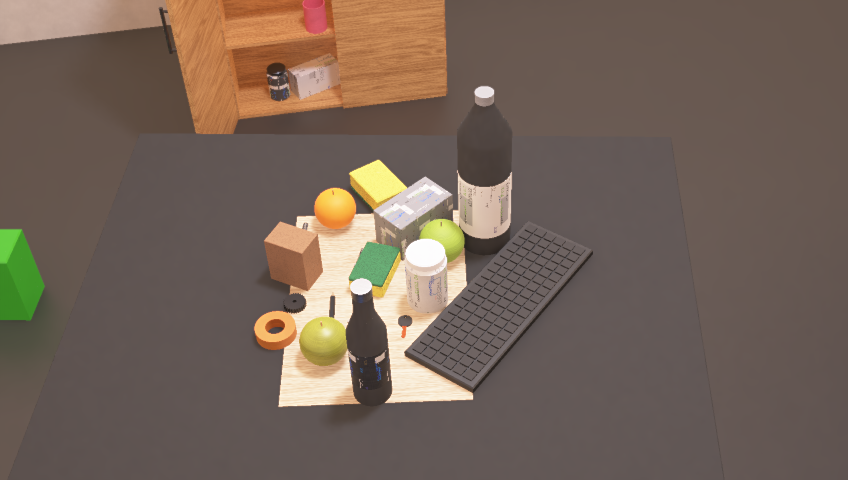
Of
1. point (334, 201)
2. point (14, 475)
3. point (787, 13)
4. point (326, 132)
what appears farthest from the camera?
point (787, 13)

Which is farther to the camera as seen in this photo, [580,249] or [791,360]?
[791,360]

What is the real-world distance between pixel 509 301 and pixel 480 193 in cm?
18.0

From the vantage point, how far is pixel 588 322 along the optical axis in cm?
178.2

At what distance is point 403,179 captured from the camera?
6.718ft

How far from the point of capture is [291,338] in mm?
1768

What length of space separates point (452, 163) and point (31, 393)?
1.474 m

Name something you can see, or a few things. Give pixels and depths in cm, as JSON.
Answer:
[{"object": "box", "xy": [294, 256], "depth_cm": 180.5}]

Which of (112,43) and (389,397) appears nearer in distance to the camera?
(389,397)

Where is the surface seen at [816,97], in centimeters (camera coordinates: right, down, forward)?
(129.6, -47.1, 368.2)

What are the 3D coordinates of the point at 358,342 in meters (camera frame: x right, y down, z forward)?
(-0.093, 0.145, 1.581)

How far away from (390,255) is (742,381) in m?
1.363

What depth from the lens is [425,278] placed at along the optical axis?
1.742 metres

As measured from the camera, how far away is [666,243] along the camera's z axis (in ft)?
6.241

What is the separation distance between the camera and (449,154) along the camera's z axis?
6.868ft

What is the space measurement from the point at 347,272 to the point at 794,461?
1.378 meters

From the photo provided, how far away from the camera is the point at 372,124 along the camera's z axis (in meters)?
3.672

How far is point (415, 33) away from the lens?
11.723 feet
